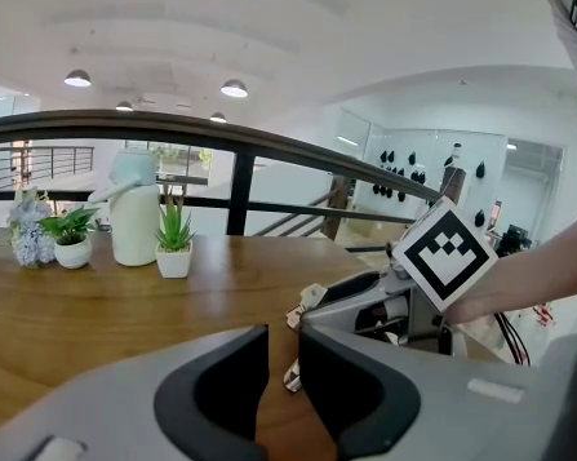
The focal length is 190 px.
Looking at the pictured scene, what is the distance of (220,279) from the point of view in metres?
0.29

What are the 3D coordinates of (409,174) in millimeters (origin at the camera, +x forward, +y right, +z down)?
(3454, 2396, -1111)

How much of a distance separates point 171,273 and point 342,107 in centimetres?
400.1

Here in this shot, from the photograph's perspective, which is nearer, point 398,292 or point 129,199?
point 398,292

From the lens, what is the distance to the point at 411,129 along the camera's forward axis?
3.35 meters

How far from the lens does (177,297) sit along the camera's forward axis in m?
0.23

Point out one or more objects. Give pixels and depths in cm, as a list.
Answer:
- clip (311,295): 22.7 cm
- pale jug (133,220): 23.5 cm

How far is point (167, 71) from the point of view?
3.41 m

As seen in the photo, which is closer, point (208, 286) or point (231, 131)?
point (208, 286)

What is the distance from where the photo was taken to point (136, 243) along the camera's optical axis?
24.7 centimetres

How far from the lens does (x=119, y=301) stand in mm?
191

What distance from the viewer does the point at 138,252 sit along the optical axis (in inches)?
10.00

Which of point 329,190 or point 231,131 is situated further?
point 329,190

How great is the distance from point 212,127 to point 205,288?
431mm

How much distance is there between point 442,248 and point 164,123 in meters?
0.60

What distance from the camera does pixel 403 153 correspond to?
354.1cm

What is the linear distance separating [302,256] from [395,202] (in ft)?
13.44

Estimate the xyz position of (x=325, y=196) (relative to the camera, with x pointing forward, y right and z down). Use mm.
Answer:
(2579, 502, -453)
